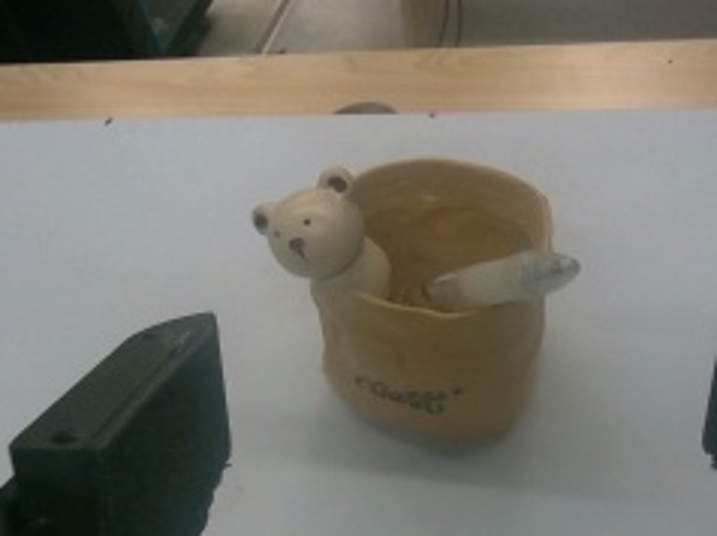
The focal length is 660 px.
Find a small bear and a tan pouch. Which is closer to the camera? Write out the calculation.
Small bear: at (308, 224), depth: about 17.8 cm
Tan pouch: at (429, 368), depth: about 20.6 cm
Depths: 17.8 < 20.6
Closer: small bear
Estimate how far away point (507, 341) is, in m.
0.20
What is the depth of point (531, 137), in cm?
34.6
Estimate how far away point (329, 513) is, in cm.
23.6
